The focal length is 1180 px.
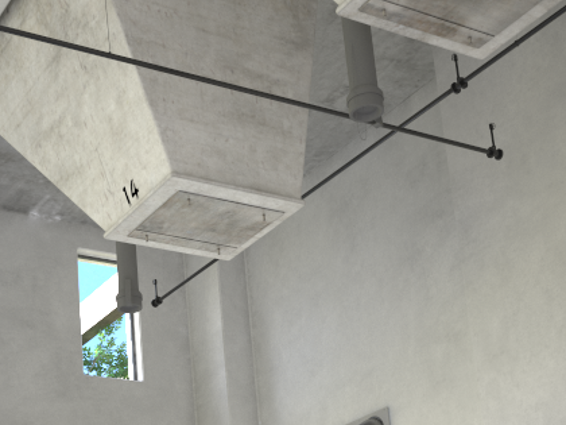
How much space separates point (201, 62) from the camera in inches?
376

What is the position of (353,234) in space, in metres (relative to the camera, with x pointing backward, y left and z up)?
(-14.13, -0.81, -0.26)

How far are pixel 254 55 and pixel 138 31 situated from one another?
105 centimetres

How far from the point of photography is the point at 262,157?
951cm

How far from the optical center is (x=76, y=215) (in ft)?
50.6

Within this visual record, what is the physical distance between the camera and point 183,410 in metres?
15.3

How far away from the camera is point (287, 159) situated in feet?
31.7

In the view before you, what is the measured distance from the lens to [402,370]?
13.0 meters

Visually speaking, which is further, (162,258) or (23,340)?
(162,258)

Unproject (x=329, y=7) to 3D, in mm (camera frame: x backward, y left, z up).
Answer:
(-12181, -414, 1906)

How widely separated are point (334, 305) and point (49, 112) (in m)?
5.13

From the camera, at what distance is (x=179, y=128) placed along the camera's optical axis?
914 cm

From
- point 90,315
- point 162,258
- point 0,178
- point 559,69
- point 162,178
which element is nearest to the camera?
point 162,178

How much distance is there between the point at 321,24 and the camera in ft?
40.7

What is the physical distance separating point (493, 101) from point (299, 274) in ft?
12.4

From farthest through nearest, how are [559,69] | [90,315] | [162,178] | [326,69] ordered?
1. [90,315]
2. [326,69]
3. [559,69]
4. [162,178]

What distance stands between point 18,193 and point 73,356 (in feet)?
6.93

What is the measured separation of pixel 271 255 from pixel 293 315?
987 millimetres

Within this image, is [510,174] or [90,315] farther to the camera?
[90,315]

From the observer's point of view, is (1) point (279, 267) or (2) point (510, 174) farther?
(1) point (279, 267)

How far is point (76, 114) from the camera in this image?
9843mm

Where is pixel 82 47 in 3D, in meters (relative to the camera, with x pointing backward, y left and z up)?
(-8.58, 1.40, 1.13)

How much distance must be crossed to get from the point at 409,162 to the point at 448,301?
5.80 ft
